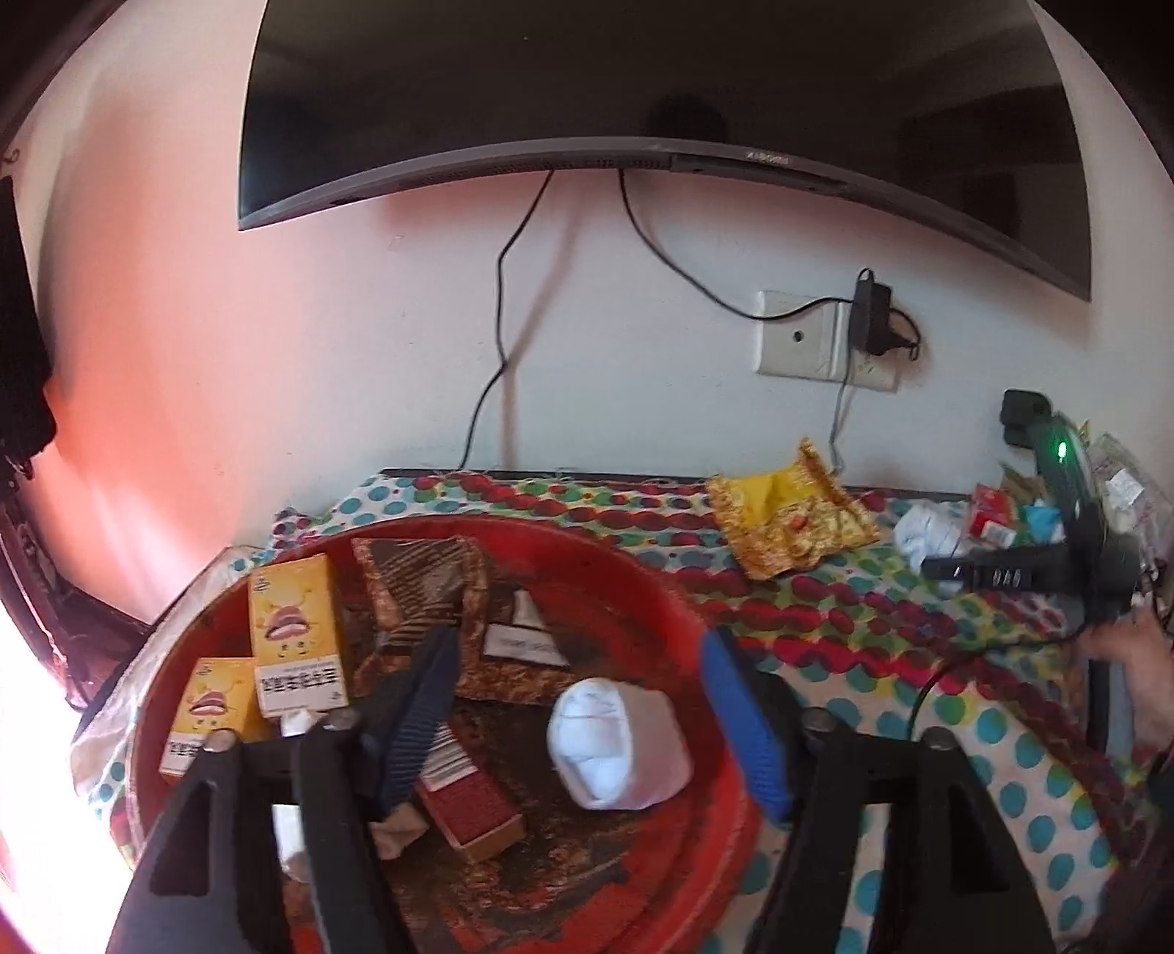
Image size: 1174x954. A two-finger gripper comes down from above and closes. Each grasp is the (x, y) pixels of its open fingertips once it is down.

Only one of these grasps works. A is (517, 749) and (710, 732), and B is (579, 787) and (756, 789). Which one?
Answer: A

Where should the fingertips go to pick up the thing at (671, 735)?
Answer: [[529, 754], [703, 749]]

